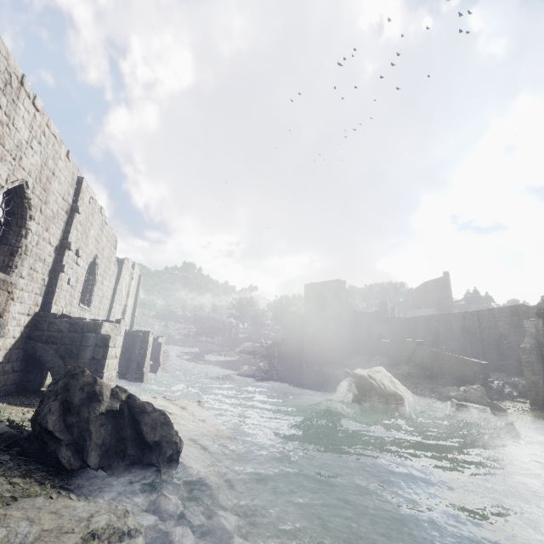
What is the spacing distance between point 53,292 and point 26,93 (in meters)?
7.32

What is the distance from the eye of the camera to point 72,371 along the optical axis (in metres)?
7.22

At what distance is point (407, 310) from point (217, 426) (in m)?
70.2

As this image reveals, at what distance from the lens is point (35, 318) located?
35.6 ft

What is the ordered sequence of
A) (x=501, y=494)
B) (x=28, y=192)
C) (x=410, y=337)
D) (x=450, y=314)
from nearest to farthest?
(x=28, y=192), (x=501, y=494), (x=450, y=314), (x=410, y=337)

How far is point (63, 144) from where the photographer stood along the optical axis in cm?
1122

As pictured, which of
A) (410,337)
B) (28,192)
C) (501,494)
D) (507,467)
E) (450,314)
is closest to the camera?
(28,192)

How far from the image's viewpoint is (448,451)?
1376 cm

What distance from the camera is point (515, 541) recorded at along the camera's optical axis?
7.72 m

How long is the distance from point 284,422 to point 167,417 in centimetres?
1182

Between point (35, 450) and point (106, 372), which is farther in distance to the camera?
point (106, 372)

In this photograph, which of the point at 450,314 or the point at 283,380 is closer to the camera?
the point at 283,380

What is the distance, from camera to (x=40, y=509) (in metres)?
4.75

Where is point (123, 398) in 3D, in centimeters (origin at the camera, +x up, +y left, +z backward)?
(-342, 402, -737)

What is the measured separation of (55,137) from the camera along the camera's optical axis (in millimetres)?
10500

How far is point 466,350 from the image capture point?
106ft

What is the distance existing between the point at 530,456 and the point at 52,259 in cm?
2405

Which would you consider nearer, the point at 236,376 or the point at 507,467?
the point at 507,467

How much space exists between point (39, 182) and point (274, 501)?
13213 millimetres

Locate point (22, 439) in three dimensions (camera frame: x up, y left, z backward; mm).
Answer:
(-4332, 6438, -7020)

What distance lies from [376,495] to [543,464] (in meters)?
9.73

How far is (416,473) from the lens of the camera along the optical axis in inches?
467

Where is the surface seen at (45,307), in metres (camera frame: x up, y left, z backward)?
(-1.47, 9.43, -11.33)
